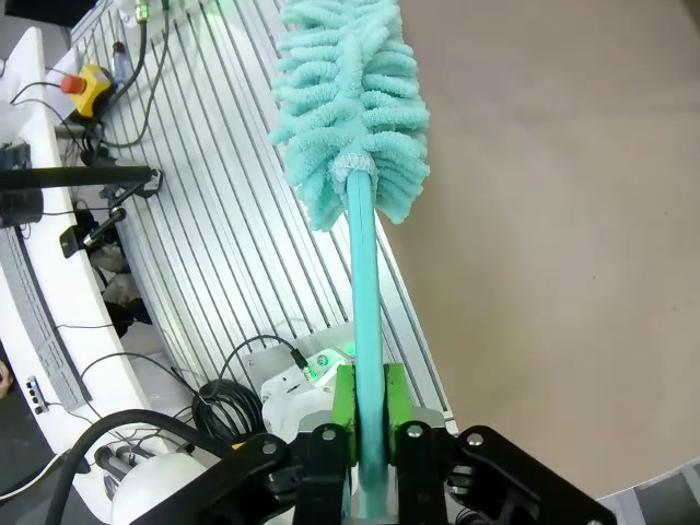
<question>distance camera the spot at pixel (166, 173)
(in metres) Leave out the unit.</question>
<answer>0.605</answer>
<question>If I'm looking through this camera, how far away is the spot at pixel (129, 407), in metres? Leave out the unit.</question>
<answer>0.616</answer>
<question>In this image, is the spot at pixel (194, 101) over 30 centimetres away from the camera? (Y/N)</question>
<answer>Y.</answer>
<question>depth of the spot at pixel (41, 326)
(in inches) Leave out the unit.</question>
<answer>25.5</answer>
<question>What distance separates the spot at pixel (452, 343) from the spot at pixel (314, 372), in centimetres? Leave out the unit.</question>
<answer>23.0</answer>
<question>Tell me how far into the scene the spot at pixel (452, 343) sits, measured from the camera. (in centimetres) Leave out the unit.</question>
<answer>38.5</answer>
